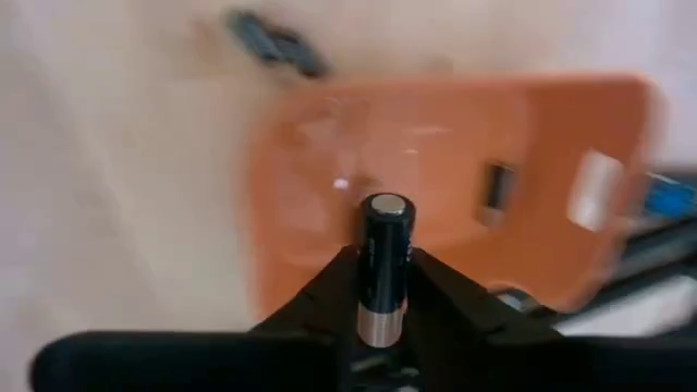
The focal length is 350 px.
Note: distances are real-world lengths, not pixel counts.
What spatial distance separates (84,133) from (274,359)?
0.623ft

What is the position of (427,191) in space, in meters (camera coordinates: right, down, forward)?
(0.054, -0.006, 0.243)

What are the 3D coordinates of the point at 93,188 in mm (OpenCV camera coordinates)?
(-134, -5, 183)

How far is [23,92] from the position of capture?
158mm

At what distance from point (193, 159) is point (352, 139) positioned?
3.58 inches

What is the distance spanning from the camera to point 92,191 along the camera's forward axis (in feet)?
0.60

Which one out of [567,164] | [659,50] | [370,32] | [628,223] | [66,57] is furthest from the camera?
[628,223]

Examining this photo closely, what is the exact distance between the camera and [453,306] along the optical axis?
0.07m

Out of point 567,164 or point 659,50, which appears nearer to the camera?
point 567,164

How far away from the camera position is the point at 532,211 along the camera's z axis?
242 millimetres

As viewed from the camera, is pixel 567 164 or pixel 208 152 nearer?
pixel 208 152

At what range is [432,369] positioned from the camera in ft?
0.27

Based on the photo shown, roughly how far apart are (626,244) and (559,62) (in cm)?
20.0

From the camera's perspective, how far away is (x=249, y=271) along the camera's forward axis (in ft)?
0.77

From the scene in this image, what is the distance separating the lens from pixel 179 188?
197mm

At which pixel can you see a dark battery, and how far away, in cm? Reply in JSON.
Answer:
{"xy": [383, 267], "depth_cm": 8.9}

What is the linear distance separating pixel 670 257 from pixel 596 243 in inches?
9.17

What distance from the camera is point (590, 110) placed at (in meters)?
0.19
